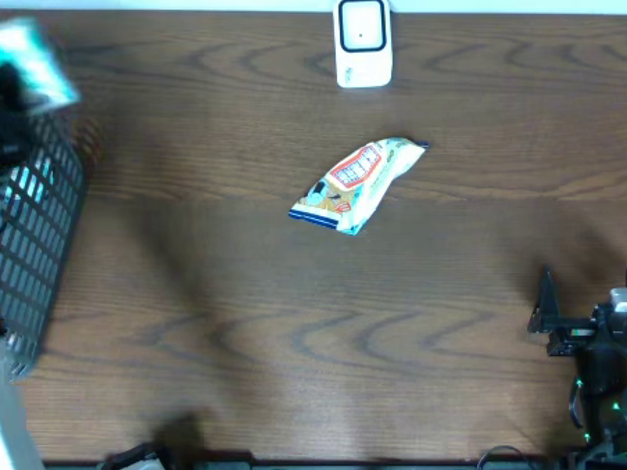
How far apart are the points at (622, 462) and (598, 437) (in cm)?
3.2
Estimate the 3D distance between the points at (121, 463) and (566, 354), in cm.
51.7
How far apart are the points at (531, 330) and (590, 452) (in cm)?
14.9
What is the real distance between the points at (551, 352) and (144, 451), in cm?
47.3
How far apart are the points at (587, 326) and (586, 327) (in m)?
0.002
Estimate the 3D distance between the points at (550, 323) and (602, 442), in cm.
13.2
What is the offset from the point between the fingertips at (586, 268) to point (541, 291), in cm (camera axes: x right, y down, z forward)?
-5.4, 2.8, -0.3
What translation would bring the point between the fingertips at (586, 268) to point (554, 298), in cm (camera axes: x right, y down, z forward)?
-5.3, 3.2, -4.2
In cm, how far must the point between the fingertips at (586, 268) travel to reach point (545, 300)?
8.3
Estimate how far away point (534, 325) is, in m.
0.728
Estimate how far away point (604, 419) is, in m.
0.636
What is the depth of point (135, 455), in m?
0.698
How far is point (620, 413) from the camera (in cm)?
59.8
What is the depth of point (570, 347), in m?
0.712
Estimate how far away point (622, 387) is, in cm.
60.5
